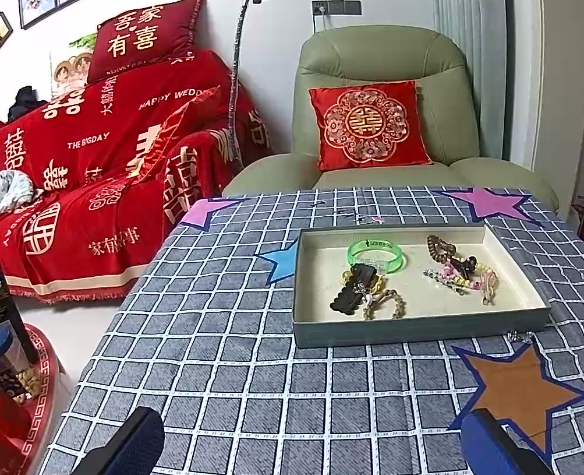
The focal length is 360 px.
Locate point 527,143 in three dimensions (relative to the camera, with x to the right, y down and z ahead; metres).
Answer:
(0.955, -0.440, 1.236)

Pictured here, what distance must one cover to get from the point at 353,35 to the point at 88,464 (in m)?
1.676

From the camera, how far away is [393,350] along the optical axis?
0.342 m

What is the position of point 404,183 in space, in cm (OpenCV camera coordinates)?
(34.3, -17.6, 107.3)

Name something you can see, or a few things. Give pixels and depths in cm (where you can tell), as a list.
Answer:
- green bangle [377, 251]
- green armchair [385, 99]: 127.2 cm
- dark clip [462, 268]: 43.4 cm
- tan bead bracelet [398, 303]
- grey-green tray [308, 281]: 46.0 cm
- red-covered sofa [87, 172]: 171.3 cm

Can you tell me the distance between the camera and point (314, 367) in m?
0.332

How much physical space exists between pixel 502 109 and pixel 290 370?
1511 millimetres

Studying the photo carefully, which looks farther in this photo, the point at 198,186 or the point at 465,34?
the point at 465,34

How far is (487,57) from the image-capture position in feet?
4.020

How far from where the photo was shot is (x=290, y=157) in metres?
1.268

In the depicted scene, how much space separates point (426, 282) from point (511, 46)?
140.1cm

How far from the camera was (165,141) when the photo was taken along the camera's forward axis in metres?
1.243

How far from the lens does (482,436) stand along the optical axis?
7.9 centimetres

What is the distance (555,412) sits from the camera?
0.775 feet

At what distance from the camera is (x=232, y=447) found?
0.858 ft

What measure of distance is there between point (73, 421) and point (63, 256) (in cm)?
126.3

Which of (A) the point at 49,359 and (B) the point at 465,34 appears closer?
(A) the point at 49,359

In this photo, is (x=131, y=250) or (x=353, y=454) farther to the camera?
(x=131, y=250)
